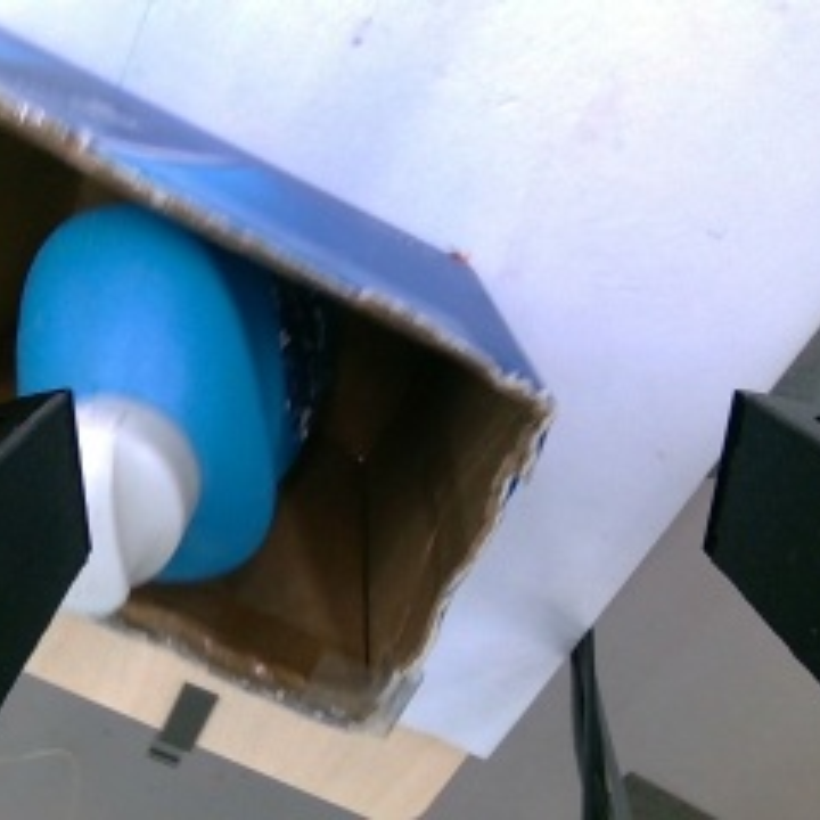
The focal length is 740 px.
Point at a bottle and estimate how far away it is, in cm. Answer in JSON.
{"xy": [155, 394], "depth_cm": 14.0}
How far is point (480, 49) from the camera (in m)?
0.276
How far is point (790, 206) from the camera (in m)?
0.291
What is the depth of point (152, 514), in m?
0.121
